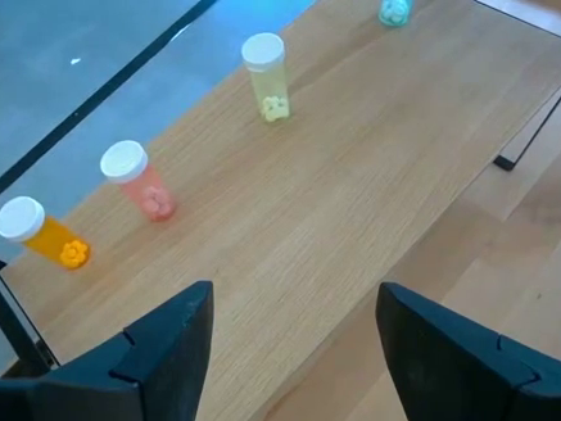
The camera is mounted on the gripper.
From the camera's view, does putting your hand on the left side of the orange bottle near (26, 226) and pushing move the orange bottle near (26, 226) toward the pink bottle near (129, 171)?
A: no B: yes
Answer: B
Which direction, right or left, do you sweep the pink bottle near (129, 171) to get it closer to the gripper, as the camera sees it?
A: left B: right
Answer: B
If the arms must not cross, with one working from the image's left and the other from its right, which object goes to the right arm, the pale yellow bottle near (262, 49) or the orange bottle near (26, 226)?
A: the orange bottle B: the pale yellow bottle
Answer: B
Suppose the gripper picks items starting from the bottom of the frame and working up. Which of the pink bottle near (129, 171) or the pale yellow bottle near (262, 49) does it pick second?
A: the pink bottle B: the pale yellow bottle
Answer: B
